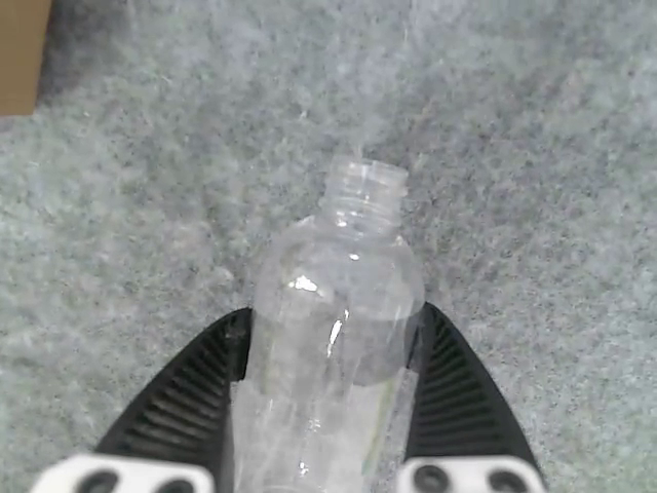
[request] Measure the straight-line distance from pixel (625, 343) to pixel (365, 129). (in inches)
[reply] About 5.2 inches
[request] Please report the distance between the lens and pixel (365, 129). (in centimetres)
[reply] About 14.6 centimetres
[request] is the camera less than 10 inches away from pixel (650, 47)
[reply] Yep
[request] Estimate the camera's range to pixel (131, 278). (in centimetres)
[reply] About 15.2 centimetres
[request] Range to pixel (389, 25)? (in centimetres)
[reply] About 13.8 centimetres
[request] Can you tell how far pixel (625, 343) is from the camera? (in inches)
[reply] About 7.1 inches
